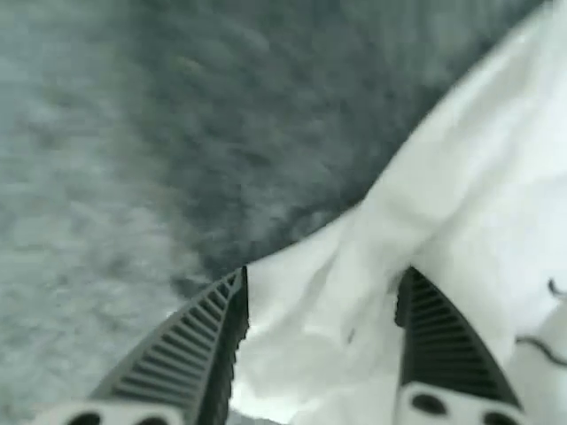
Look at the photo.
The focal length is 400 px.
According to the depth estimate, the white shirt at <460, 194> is 12 centimetres from the camera.
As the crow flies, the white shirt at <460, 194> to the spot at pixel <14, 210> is 13 centimetres.
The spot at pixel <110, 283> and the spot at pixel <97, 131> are 5 centimetres apart.
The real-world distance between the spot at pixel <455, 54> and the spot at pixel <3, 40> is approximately 11 centimetres.
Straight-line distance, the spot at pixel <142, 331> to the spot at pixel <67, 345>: 3 centimetres.
